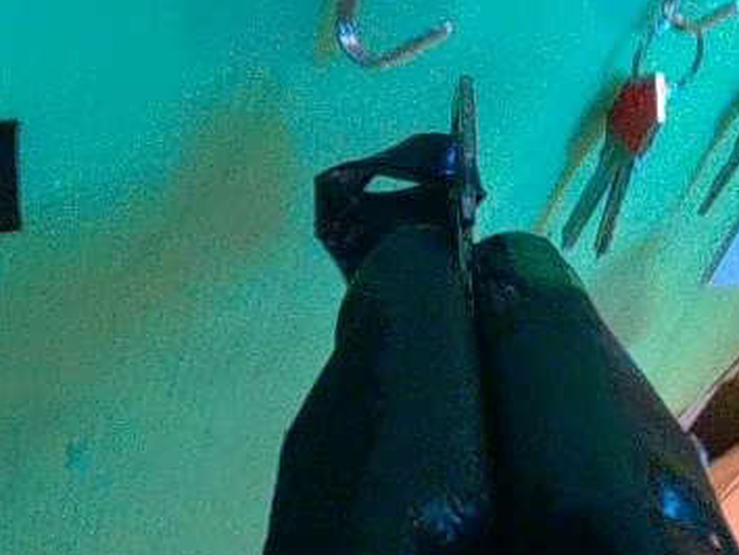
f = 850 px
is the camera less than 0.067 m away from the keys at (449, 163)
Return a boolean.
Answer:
False
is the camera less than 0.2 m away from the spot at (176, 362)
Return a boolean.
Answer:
True
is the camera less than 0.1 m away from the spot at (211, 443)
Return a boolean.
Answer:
False
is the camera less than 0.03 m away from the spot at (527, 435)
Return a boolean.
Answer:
False
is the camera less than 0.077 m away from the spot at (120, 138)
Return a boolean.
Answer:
False
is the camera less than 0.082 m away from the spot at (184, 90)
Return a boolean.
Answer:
False
